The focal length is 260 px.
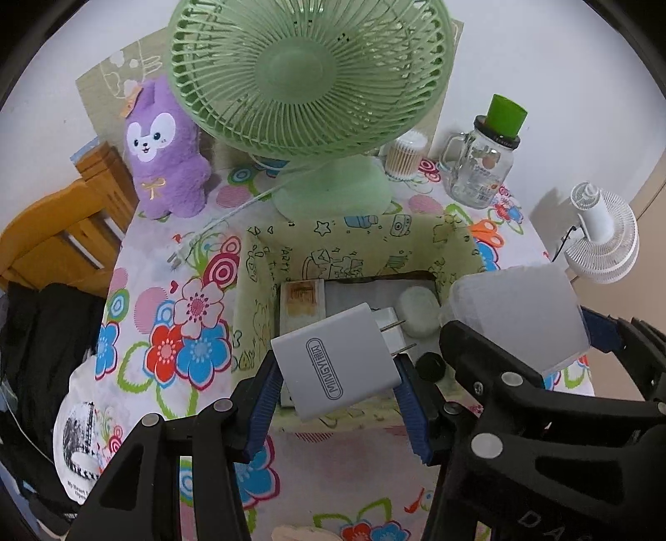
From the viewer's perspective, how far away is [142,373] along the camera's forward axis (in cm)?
22.5

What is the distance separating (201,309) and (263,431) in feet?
0.749

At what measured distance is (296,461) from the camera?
0.200m

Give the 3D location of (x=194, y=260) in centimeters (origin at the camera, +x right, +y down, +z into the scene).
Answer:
(-18.4, -3.9, 29.6)

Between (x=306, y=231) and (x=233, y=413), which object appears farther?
(x=306, y=231)

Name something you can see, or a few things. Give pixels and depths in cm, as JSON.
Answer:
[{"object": "ribbed green desk fan", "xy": [308, 75], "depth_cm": 11.7}]

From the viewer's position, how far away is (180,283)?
0.920 feet

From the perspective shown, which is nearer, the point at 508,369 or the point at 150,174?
the point at 508,369

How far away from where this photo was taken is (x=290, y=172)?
1.123 ft

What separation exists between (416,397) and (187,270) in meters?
0.310

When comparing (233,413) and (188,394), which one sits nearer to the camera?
(233,413)

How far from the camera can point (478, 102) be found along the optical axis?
0.309m

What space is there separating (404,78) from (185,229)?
0.337 metres

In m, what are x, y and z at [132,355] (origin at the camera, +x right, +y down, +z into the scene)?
(-0.249, 0.080, 0.234)

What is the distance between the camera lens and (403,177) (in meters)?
0.374

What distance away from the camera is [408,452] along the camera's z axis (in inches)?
8.07

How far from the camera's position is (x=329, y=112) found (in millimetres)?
148

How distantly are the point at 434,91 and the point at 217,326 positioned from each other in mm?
307
